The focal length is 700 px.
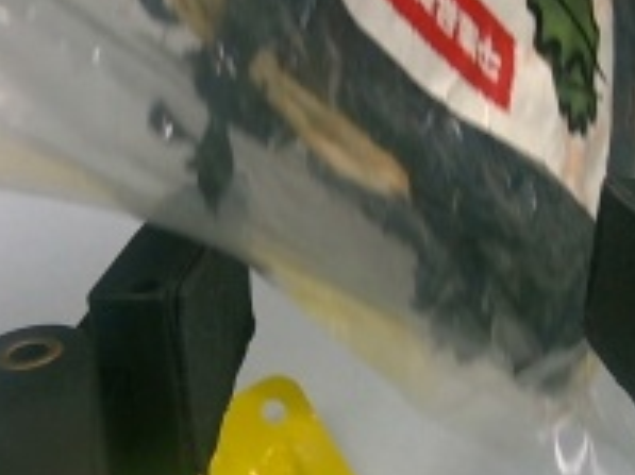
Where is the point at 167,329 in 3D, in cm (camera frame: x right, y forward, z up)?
(-1.7, 8.0, -1.0)

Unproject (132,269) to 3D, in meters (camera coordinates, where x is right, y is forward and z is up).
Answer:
(-0.022, 0.085, -0.004)

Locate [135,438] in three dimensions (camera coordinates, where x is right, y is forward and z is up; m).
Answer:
(-0.022, 0.085, -0.024)

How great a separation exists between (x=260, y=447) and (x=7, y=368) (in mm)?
120

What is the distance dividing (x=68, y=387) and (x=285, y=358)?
0.563 feet

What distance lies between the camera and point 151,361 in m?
0.08

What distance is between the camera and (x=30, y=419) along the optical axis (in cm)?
6.6

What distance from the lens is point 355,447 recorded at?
220 mm

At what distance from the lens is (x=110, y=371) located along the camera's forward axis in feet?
0.27

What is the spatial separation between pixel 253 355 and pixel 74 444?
0.18 m

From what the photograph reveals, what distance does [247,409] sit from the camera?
193 millimetres

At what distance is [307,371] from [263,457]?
0.06m

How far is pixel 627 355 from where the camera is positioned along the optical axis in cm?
9.7

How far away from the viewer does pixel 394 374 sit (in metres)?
0.24

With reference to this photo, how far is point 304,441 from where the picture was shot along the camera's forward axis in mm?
189

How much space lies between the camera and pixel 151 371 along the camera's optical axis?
81 mm
